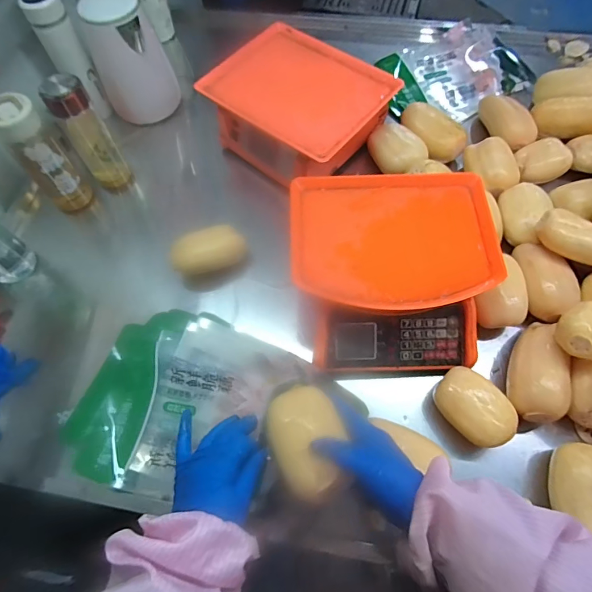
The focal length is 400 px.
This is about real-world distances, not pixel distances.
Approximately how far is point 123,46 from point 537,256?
769 mm

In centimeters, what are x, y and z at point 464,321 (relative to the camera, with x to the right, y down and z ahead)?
(23.5, 3.6, 55.7)

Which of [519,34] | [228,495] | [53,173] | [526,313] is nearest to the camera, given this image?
[228,495]

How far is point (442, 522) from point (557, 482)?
234 mm

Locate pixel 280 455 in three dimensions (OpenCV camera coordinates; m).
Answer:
(-0.017, 0.169, 0.421)

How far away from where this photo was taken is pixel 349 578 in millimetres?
560

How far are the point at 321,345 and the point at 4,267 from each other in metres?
0.54

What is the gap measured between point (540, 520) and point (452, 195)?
16.72 inches

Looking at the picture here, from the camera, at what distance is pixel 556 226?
1.883 ft

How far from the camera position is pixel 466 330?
55.8cm

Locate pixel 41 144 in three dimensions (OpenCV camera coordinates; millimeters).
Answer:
(-396, -236, 621)

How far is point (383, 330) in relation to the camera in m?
0.56

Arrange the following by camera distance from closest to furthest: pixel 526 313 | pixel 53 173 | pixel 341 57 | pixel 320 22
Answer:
pixel 526 313, pixel 53 173, pixel 341 57, pixel 320 22

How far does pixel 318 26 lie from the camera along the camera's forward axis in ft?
3.08

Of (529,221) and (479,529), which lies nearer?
(479,529)

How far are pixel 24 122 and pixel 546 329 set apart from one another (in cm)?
80.4

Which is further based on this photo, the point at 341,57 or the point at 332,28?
the point at 332,28

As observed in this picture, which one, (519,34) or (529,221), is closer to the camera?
(529,221)

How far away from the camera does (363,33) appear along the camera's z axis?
0.92m

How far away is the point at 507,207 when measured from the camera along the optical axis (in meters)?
0.66

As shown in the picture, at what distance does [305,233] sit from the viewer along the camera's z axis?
56.6 centimetres

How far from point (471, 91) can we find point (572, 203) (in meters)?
0.34

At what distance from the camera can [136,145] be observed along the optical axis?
0.86m
